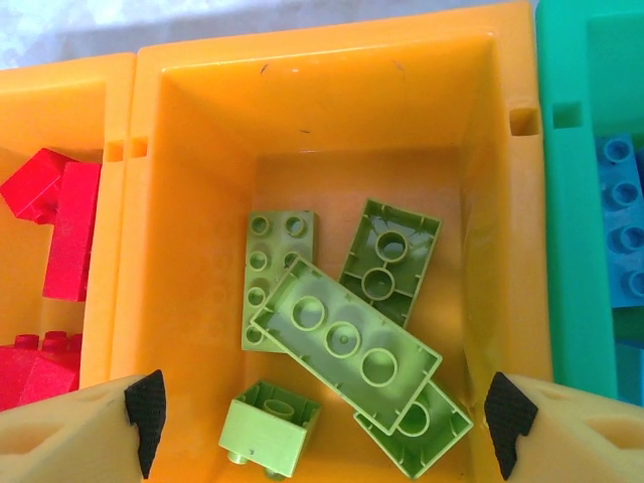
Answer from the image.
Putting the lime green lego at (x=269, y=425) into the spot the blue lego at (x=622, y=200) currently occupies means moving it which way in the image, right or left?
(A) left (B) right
B
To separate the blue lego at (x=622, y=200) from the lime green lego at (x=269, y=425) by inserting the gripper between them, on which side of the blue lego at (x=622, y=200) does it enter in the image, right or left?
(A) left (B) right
A
